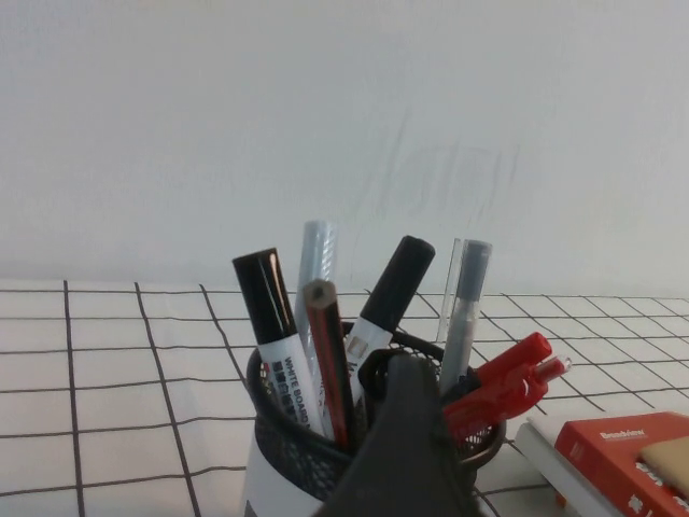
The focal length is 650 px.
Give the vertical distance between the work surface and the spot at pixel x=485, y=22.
23.3 centimeters
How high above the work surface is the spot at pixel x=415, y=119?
15.2 centimeters
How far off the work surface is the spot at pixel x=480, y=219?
7.2 centimeters
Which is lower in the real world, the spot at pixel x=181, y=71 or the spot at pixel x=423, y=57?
The spot at pixel x=181, y=71
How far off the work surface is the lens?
21.4 centimeters
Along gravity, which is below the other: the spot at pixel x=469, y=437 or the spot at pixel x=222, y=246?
The spot at pixel x=222, y=246
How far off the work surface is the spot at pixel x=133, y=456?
0.0 centimeters
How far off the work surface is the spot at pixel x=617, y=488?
4.1 centimeters
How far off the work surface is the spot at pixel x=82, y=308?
0.0 centimeters
